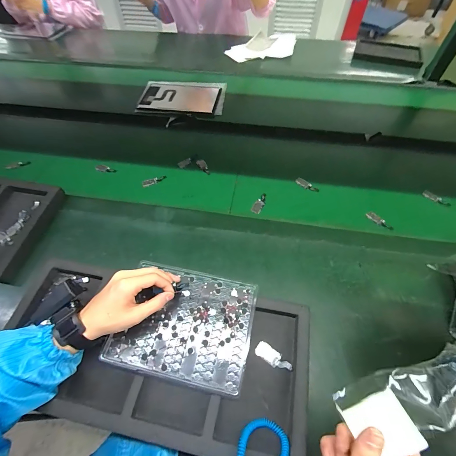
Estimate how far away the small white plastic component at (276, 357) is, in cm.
40.3
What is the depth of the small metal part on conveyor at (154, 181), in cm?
64.3
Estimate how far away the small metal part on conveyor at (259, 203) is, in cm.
59.9
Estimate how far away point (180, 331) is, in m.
0.406
